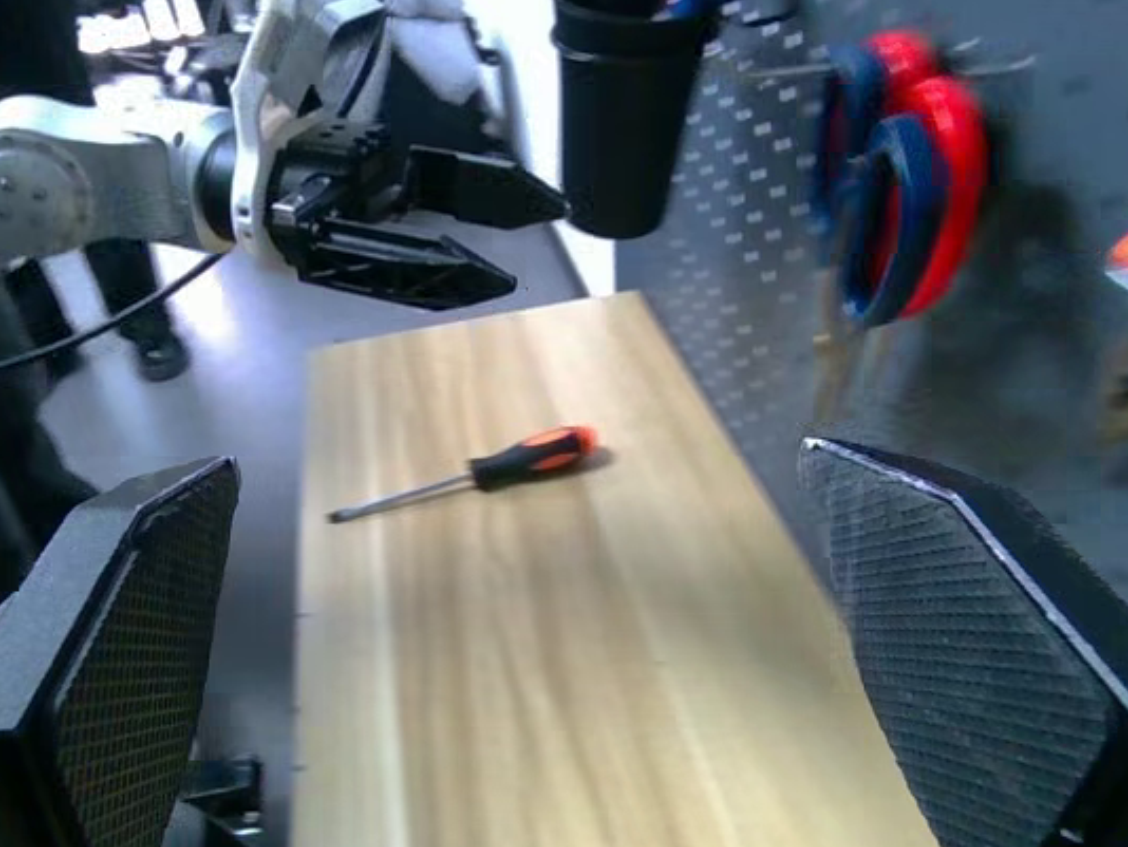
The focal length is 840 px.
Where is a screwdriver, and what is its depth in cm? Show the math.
Location: (550, 453)
Endpoints: (339, 523), (596, 437)
Size in the image = sqrt((596 - 339)**2 + (523 - 437)**2) = 271 px
Actual size ~ 17.6 cm
Depth = focal length * actual size / size in the image = 840 * 17.6 / 271 = 54.6 cm
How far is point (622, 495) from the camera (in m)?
0.519
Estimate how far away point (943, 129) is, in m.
0.252
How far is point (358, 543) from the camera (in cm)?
52.0
